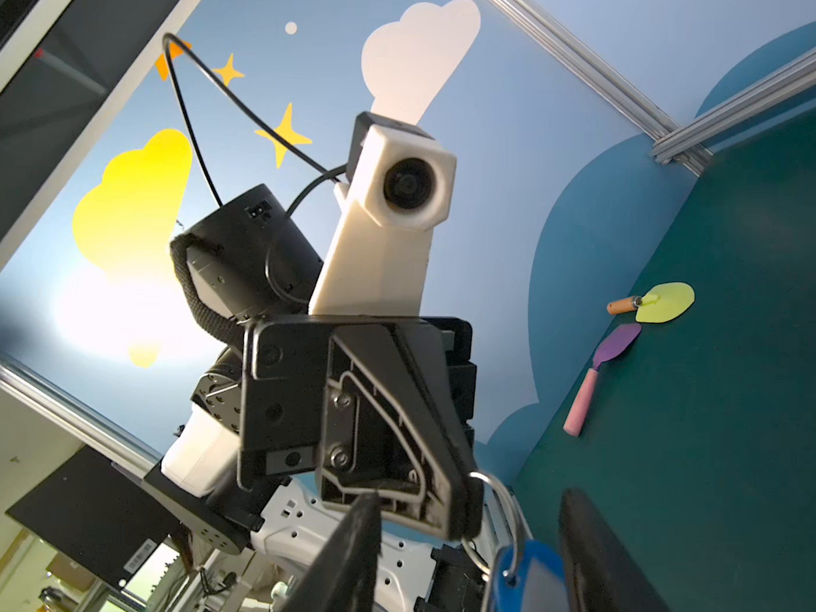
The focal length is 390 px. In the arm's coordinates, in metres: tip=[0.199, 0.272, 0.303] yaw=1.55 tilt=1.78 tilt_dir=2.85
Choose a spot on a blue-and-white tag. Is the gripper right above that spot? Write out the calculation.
Blue-and-white tag: pixel (532, 601)
Going straight down, the gripper lands: below the image
Gap right in the image ≈ -0.010 m
Gap up in the image ≈ 0.003 m
Image right, in the arm's axes = (cos(yaw), sin(yaw)) = (cos(1.55), sin(1.55)) = (0.021, 1.000)
Image up, in the arm's axes = (-sin(yaw), cos(yaw)) = (-1.000, 0.021)
Move = gap right · image right + gap up · image up = -0.010 · (0.021, 1.000) + 0.003 · (-1.000, 0.021) = (-0.003, -0.010) m
New position = tip + move = (0.199, 0.272) + (-0.003, -0.010) = (0.196, 0.262) m
Distance to move = √((-0.003)² + (-0.010)²) = 0.010 m
Lined up (within 0.02 m)? 0.010 < 0.02, so yes
